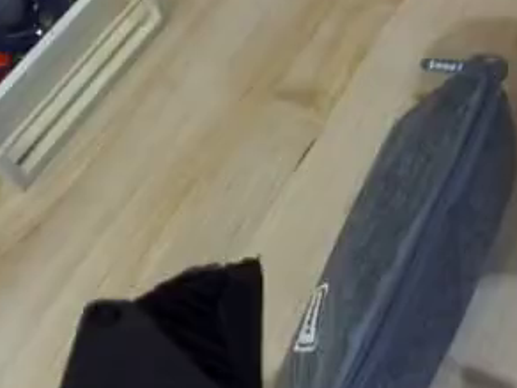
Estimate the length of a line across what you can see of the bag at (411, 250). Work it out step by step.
Real span: about 8.2 cm
Edges: (345, 220), (477, 280)
Span in the image = sqrt((477 - 345)^2 + (280 - 220)^2) = 145 px
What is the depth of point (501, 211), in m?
0.380
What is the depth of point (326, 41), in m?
0.491
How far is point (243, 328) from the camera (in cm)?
14.2
